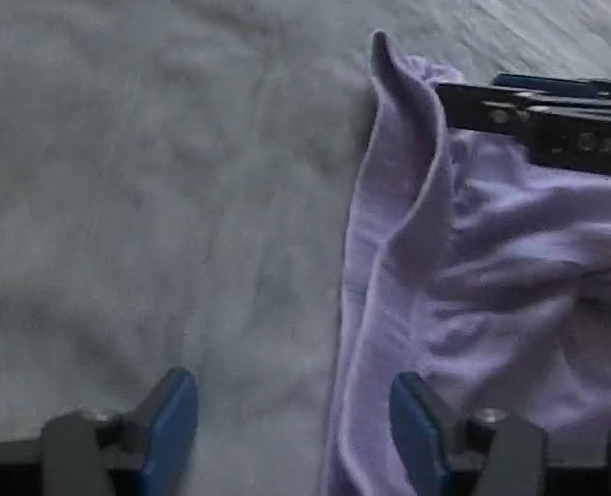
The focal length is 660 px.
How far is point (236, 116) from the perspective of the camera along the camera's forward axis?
0.693ft

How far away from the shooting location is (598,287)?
0.914 feet

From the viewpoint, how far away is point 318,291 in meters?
0.196

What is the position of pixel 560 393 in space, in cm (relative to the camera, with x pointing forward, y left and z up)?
(23.0, -9.5, -5.4)

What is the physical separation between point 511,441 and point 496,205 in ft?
0.568

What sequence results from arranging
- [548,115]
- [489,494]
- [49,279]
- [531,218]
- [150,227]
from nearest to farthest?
[489,494], [49,279], [150,227], [548,115], [531,218]

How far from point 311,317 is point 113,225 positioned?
0.062 m

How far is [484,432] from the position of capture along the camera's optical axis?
4.11 inches

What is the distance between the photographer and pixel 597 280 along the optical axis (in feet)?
0.914

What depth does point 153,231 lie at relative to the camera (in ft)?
0.566

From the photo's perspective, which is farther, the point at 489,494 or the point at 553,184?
the point at 553,184

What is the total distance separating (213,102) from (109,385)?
0.102 metres

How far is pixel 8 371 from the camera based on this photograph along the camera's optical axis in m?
0.133

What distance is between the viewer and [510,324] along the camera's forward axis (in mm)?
225

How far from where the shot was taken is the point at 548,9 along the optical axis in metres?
0.467

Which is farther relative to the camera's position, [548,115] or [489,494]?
[548,115]

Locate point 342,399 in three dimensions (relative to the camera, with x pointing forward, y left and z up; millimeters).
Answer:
(177, -10, -41)

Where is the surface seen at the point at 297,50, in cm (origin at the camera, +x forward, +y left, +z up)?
(24.6, 0.3, 7.6)

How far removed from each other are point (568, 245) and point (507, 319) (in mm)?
63

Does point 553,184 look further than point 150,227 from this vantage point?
Yes

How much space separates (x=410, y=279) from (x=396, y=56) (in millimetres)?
103

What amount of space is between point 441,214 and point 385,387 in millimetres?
74

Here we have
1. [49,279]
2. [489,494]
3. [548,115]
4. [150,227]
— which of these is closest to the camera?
[489,494]
